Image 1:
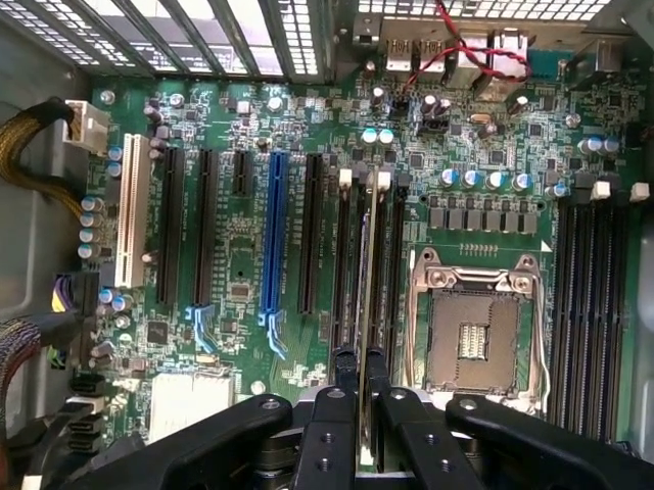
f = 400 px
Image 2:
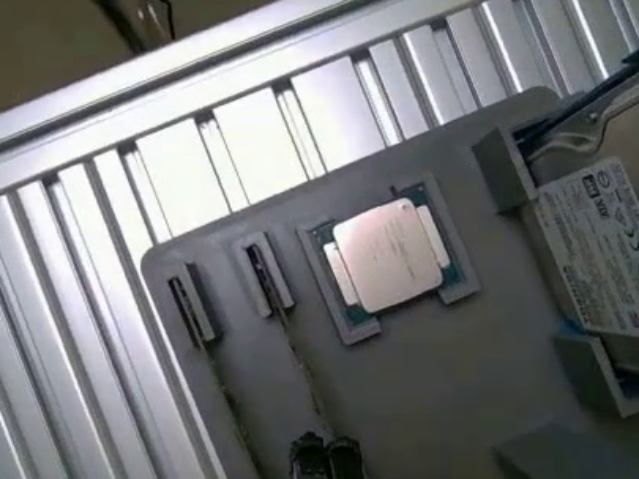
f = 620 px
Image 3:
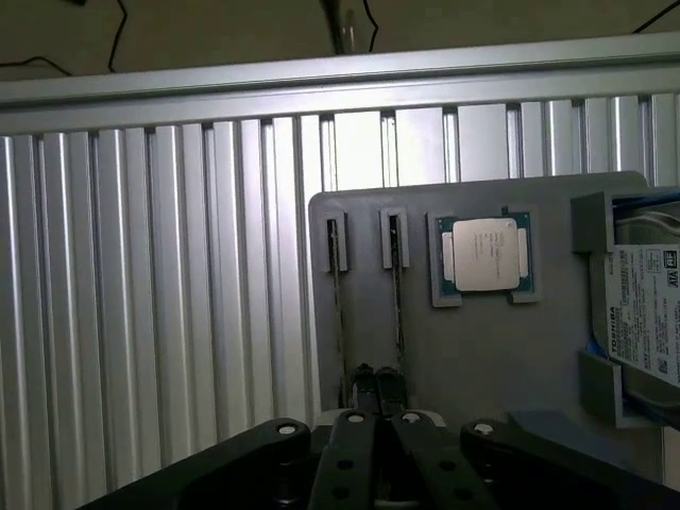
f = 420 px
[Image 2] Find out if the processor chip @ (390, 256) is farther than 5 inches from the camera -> Yes.
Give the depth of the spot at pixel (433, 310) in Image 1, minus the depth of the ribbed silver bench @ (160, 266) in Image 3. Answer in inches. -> -2.1 inches.
